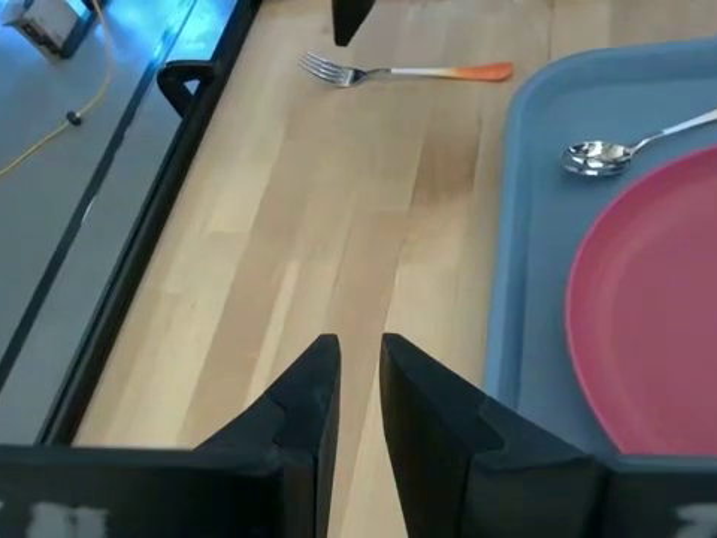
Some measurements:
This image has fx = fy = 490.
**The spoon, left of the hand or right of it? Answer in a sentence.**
With the gripper as reference, the spoon sits to the right.

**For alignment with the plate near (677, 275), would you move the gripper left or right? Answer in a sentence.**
Aligning the TCP with the plate requires a shift to the right.

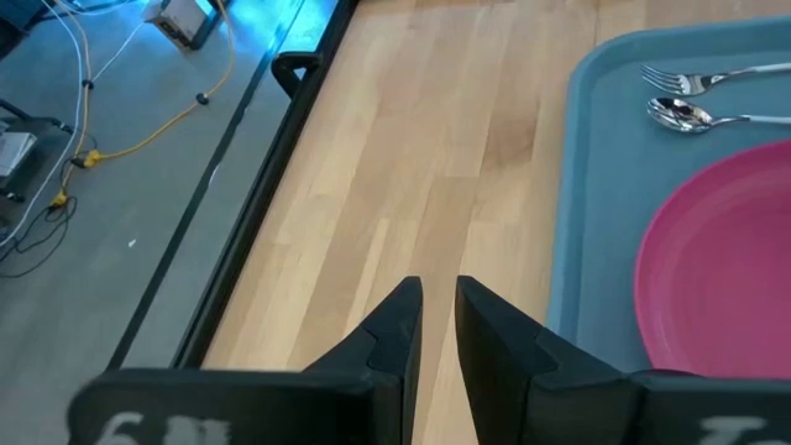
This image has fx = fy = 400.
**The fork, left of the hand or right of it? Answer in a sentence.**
With the gripper as reference, the fork sits to the right.

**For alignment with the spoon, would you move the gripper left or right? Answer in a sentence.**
Aligning the TCP with the spoon requires a shift to the right.

